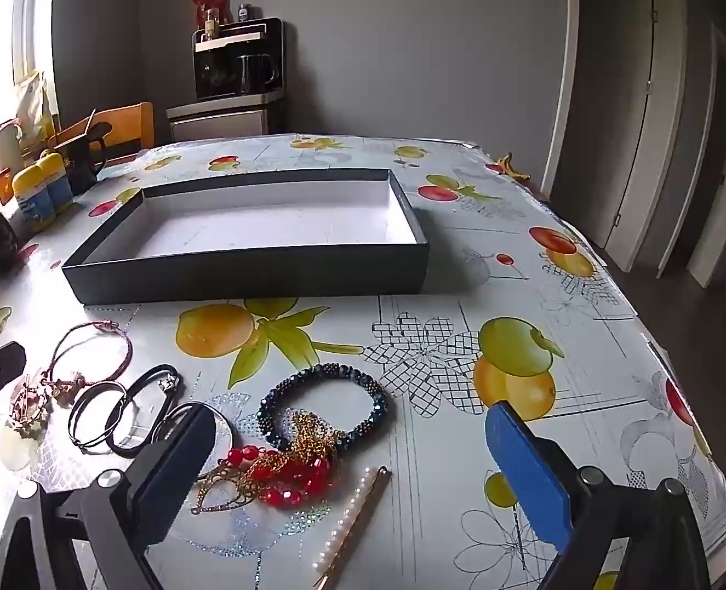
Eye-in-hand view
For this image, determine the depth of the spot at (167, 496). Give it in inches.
2.5 inches
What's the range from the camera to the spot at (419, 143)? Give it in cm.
64.5 centimeters
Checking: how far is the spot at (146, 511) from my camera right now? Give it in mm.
52 millimeters
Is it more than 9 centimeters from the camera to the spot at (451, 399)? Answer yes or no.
yes
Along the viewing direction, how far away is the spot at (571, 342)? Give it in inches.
8.3 inches
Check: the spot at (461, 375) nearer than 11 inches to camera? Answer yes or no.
yes
